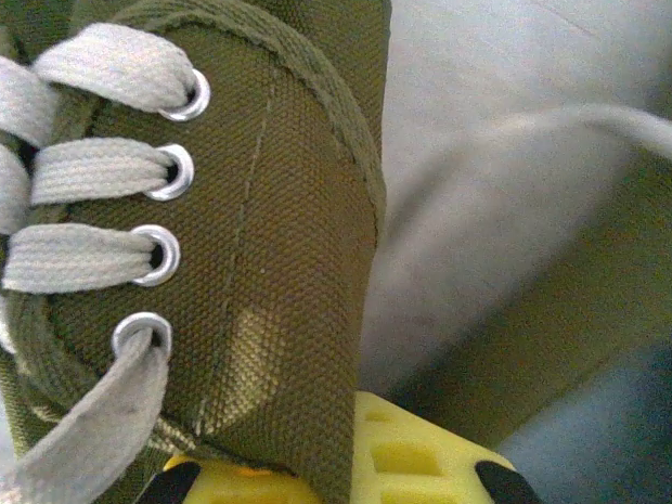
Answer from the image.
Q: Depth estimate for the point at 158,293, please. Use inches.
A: Around 2.5 in
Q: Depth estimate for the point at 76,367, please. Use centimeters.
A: Around 6.0 cm
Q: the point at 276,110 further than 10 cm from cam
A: No
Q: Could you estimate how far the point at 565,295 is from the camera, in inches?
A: Around 5.3 in
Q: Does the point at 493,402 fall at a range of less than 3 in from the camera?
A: No
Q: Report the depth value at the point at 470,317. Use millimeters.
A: Around 135 mm
